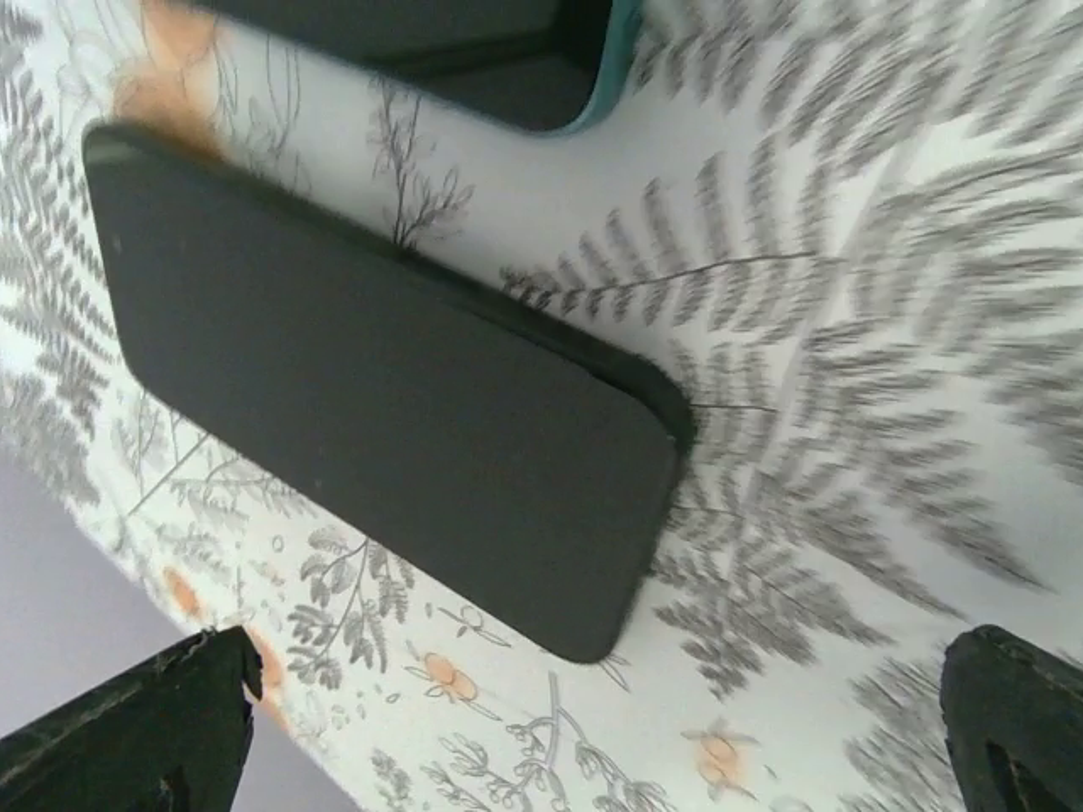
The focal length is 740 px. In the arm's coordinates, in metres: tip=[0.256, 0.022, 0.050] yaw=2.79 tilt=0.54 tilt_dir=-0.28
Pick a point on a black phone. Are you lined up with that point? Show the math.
Black phone: pixel (376, 432)
Spot straight below the gripper: (712, 515)
Gap right in the image ≈ -0.073 m
Gap up in the image ≈ -0.001 m
Image right, in the arm's axes = (cos(yaw), sin(yaw)) = (cos(2.79), sin(2.79)) = (-0.939, 0.344)
Image up, in the arm's axes = (-sin(yaw), cos(yaw)) = (-0.344, -0.939)
Move = gap right × image right + gap up × image up = -0.073 × (-0.939, 0.344) + (-0.001) × (-0.344, -0.939) = (0.069, -0.024) m
Target = tip + move = (0.256, 0.022) + (0.069, -0.024) = (0.325, -0.002) m
Length of the move = √(0.069² + (-0.024)²) = 0.073 m
Lined up (within 0.02 m)? 0.073 ≥ 0.02, so no
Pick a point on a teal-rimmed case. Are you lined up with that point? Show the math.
Teal-rimmed case: pixel (538, 76)
Spot straight below the gripper: (712, 515)
Gap right in the image ≈ -0.026 m
Gap up in the image ≈ 0.068 m
Image right, in the arm's axes = (cos(yaw), sin(yaw)) = (cos(2.79), sin(2.79)) = (-0.939, 0.344)
Image up, in the arm's axes = (-sin(yaw), cos(yaw)) = (-0.344, -0.939)
Move = gap right × image right + gap up × image up = -0.026 × (-0.939, 0.344) + 0.068 × (-0.344, -0.939) = (0.001, -0.073) m
Target = tip + move = (0.256, 0.022) + (0.001, -0.073) = (0.257, -0.051) m
Length of the move = √(0.001² + (-0.073)²) = 0.073 m
Lined up (within 0.02 m)? 0.073 ≥ 0.02, so no
